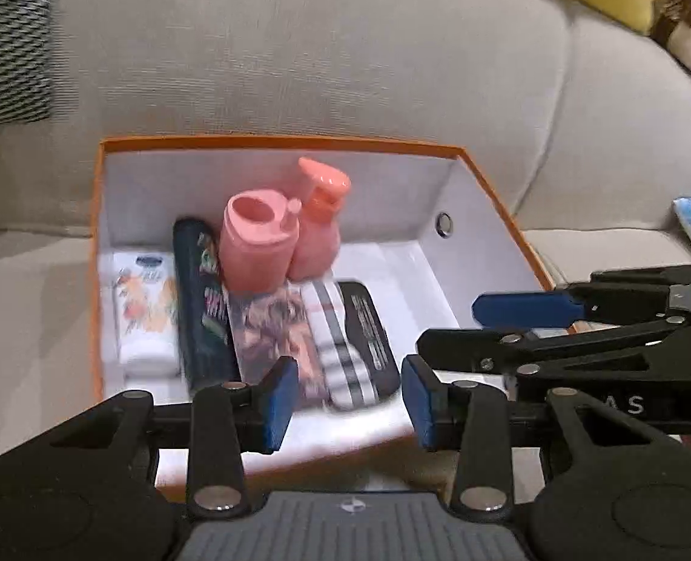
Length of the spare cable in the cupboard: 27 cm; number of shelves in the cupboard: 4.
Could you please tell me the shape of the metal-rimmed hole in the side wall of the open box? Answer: Round
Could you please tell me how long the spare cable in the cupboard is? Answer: The spare cable in the cupboard is 27 cm long.
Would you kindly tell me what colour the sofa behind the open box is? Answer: The sofa is a light beige-grey.
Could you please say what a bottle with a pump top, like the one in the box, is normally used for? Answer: Dispensing liquid, such as soap or lotion
At what distance from the camera does the orange box at (x=283, y=144) appear (m)? Answer: 0.311 meters
